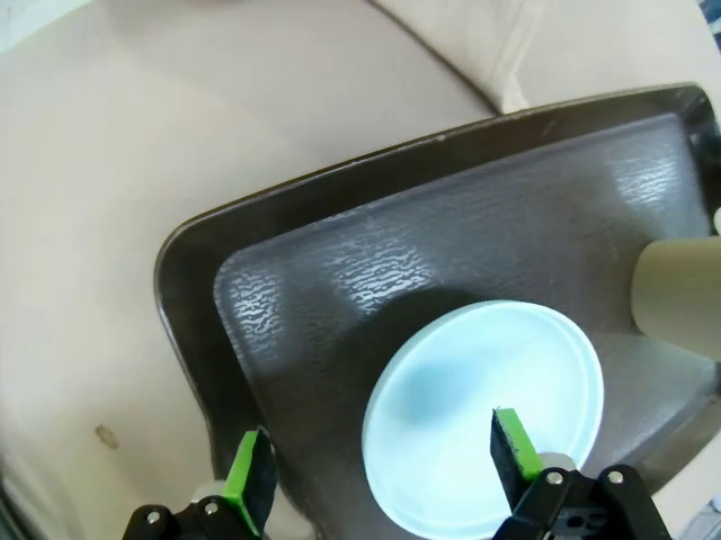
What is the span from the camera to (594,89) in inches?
9.23

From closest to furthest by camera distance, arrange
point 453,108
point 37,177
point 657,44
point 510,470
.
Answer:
point 510,470
point 37,177
point 453,108
point 657,44

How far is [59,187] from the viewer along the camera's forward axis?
156mm

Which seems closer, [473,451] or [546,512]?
[546,512]

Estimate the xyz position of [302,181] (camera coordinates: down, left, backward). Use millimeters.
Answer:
(-41, 21, -167)

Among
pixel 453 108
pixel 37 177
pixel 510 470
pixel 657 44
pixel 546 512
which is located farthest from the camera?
pixel 657 44

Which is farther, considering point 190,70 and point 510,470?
point 190,70

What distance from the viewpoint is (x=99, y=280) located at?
166 mm

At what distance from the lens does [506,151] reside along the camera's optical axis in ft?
0.69

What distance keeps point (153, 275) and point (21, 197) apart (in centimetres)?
8.3

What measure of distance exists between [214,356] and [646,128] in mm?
329

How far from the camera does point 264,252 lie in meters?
0.18

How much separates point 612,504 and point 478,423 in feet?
0.32

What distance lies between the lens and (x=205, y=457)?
186mm

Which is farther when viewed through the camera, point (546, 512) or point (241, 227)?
point (241, 227)

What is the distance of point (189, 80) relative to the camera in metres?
0.17

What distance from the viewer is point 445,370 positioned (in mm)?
162

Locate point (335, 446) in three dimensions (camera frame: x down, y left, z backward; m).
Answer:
(0.086, 0.009, -0.199)

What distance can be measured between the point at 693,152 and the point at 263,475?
38.3cm

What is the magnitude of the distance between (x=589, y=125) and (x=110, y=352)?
307mm

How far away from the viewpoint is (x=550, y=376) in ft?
0.56

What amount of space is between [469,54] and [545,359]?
0.17m

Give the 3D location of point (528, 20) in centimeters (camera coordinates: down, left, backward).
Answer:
(-17.0, -11.6, -21.5)
